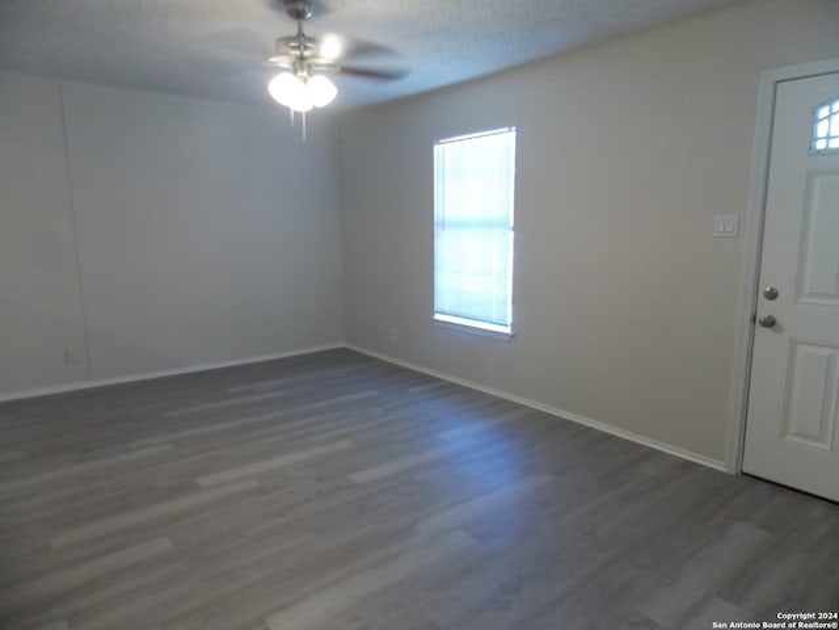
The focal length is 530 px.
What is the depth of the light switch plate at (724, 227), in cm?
290.2
